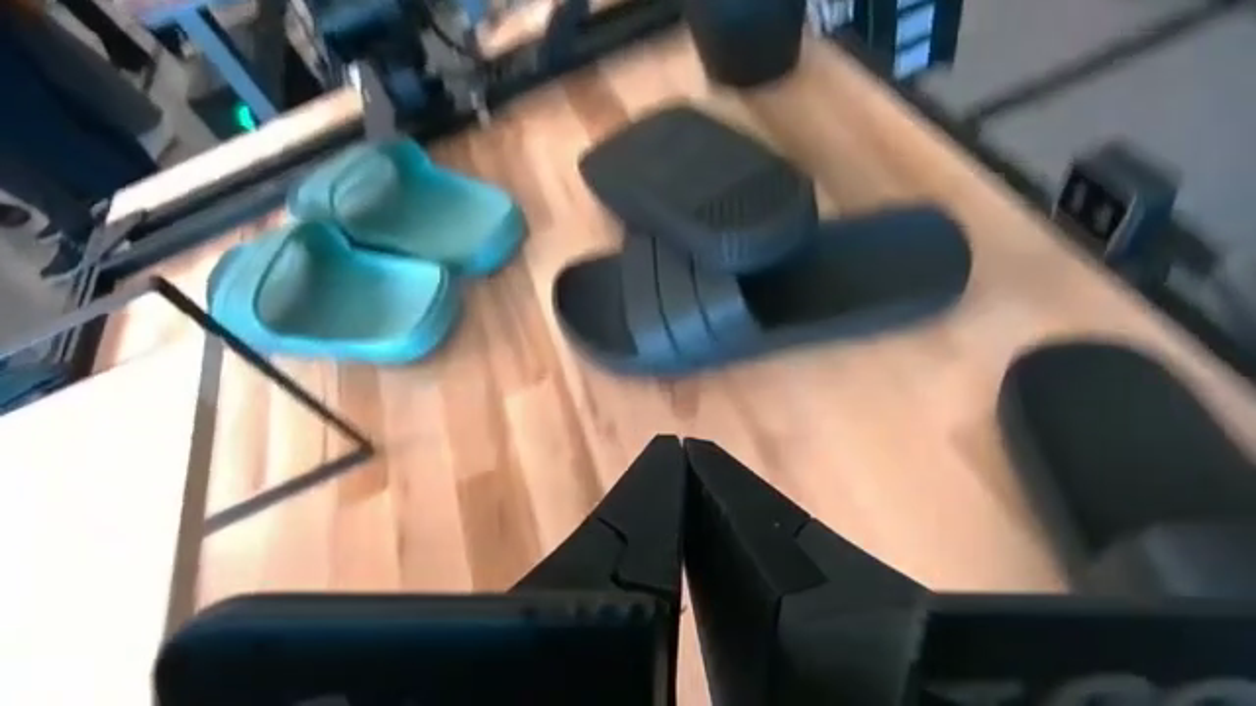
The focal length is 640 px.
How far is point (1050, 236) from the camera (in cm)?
38.8
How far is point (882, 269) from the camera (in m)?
0.37
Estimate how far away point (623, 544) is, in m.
0.07
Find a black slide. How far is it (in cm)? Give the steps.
Pixel: (660, 316)
Edge pixels: (557, 316), (969, 271)
Size in the image = √((969 - 557)² + (316 - 271)²) = 414 px
Actual size ≈ 24.7 cm
Depth = focal length × actual size / size in the image = 640 × 24.7 / 414 = 38.2 cm
